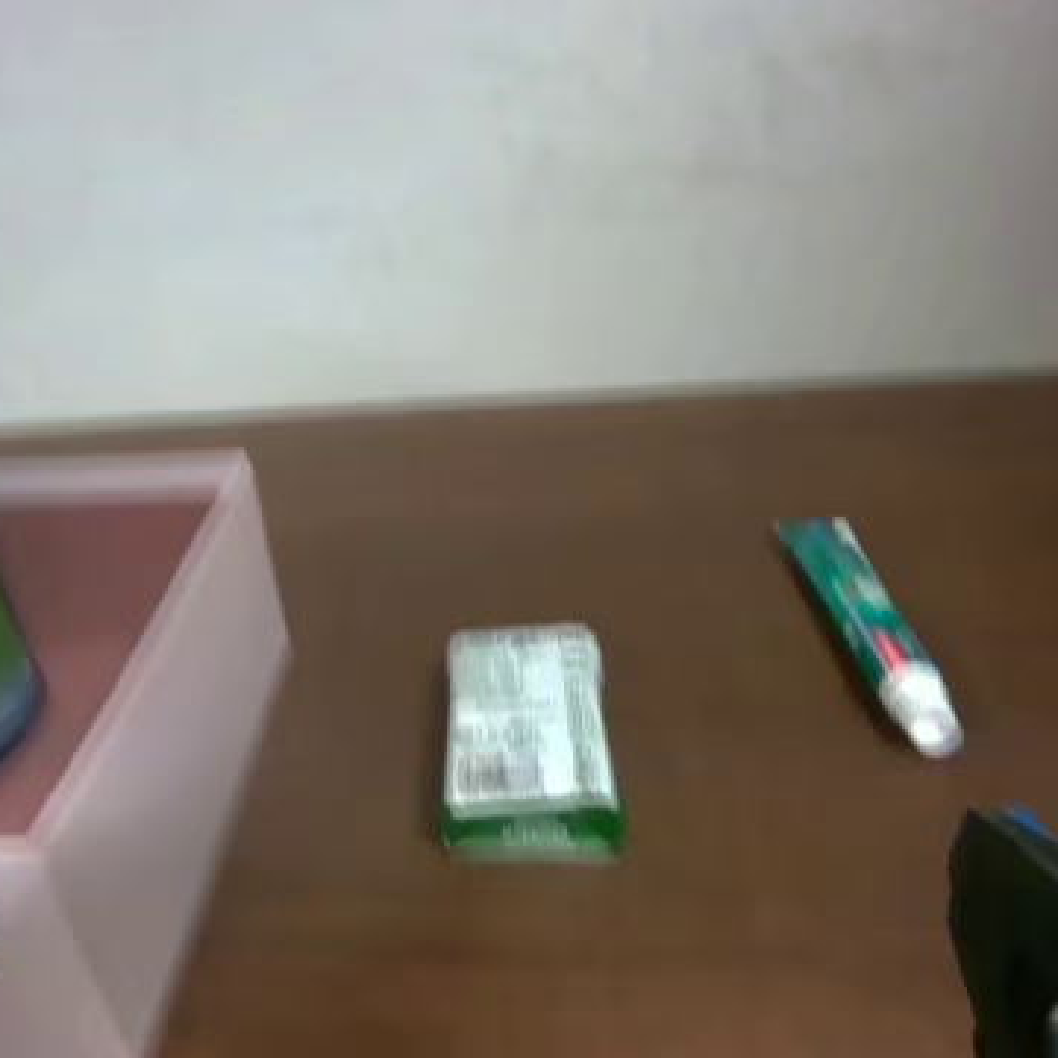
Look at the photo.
For my lab report, what is the width of the green soap packet at pixel (530,792)?
1) 9cm
2) 3cm
3) 5cm
Answer: 3)
Could you figure out which of the teal toothpaste tube at pixel (824,548) and the green soap packet at pixel (530,792) is farther away?
1) the teal toothpaste tube
2) the green soap packet
Answer: 1)
